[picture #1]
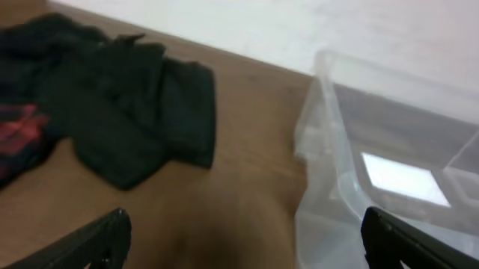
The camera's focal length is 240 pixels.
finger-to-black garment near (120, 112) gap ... 24.3 centimeters
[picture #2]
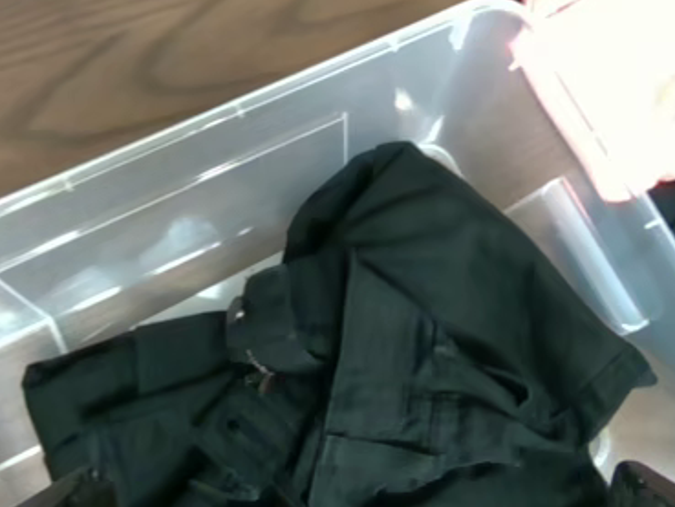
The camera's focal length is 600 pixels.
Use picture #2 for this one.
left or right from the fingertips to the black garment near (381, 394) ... Right
